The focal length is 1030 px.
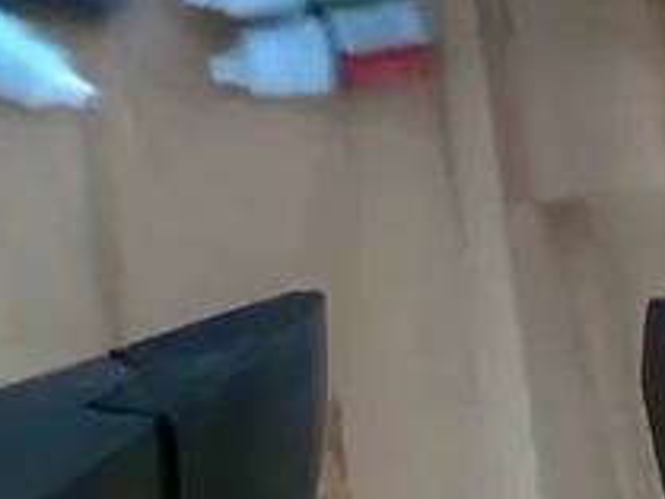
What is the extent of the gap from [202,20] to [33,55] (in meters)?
0.040

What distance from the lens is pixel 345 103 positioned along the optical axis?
24.4cm

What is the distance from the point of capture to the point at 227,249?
0.784 feet

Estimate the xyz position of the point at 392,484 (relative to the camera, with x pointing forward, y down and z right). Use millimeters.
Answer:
(241, 53, 14)

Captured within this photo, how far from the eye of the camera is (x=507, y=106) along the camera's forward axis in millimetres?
249

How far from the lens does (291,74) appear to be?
229 mm

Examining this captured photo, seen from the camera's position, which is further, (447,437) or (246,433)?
(447,437)

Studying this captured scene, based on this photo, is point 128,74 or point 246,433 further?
point 128,74

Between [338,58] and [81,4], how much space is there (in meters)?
0.061

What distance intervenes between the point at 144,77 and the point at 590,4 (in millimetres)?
111

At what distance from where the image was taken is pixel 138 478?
6.3cm

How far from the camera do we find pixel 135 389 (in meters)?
0.076

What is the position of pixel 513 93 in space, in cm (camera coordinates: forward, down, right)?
(24.9, -3.8, 4.5)

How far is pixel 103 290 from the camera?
23.5 cm

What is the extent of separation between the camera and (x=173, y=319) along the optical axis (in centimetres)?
23.7

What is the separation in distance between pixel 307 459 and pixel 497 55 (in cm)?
17.3

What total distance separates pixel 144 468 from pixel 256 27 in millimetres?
186

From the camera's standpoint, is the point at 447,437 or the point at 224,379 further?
the point at 447,437

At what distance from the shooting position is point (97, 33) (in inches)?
9.34

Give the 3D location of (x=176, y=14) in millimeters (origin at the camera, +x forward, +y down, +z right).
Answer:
(240, -55, -36)
